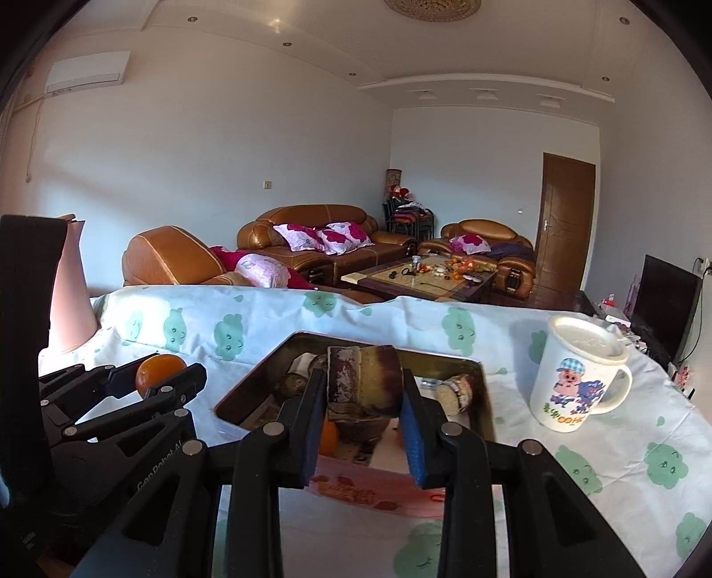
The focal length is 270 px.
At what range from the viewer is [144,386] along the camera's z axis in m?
0.122

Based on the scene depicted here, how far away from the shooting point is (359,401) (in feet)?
0.328

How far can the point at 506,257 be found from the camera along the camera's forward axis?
300.5cm

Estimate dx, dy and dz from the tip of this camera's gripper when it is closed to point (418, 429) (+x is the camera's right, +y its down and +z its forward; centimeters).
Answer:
(1.7, 0.1, -5.3)

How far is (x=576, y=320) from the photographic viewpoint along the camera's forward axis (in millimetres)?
229

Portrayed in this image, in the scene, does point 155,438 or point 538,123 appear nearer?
point 155,438

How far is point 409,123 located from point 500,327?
192.62 inches

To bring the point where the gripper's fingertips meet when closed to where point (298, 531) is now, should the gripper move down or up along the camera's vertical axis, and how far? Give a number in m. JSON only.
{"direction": "down", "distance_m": 0.107}

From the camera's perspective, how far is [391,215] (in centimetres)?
407.2

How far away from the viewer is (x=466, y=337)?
0.307m

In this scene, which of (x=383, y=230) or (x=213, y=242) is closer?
(x=213, y=242)

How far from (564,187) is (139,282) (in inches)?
196.38

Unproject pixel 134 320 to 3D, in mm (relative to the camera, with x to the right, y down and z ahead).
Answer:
(-349, 22, 320)

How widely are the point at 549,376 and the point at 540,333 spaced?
117 millimetres

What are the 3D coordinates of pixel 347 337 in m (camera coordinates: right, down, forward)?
(-0.012, 0.035, 0.305)

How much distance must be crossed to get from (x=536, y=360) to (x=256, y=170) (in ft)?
9.614

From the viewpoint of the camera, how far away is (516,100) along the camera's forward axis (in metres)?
2.583

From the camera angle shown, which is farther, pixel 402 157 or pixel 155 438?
pixel 402 157

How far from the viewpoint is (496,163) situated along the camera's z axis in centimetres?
341.2

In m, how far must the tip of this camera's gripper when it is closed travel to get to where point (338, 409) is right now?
0.031

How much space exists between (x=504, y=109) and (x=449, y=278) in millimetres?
3526

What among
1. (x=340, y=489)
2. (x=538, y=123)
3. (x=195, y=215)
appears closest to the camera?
(x=340, y=489)

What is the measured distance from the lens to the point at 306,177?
3.040 m

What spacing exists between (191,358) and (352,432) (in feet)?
0.761

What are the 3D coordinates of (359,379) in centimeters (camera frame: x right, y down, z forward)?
(0.0, 2.8, 10.4)

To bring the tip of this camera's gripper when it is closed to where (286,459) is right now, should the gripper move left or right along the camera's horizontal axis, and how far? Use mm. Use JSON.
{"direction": "left", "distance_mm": 21}

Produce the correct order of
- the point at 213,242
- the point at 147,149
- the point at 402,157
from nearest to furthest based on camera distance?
the point at 147,149 → the point at 213,242 → the point at 402,157
